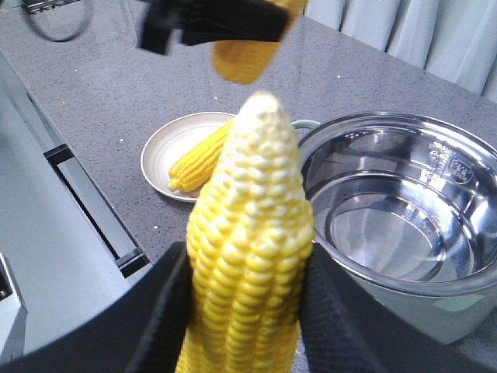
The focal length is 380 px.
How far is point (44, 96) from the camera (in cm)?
76.9
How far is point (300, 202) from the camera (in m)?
0.101
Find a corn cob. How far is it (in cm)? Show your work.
Location: (251, 228)
Edges: (187, 229), (311, 239)
Span in the image = sqrt((311 - 187)**2 + (239 - 229)**2) = 124 px
True span ~ 3.4 cm
Distance from the camera = focal length * true span / span in the image = 380 * 3.4 / 124 = 10.4 cm
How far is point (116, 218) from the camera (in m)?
0.587
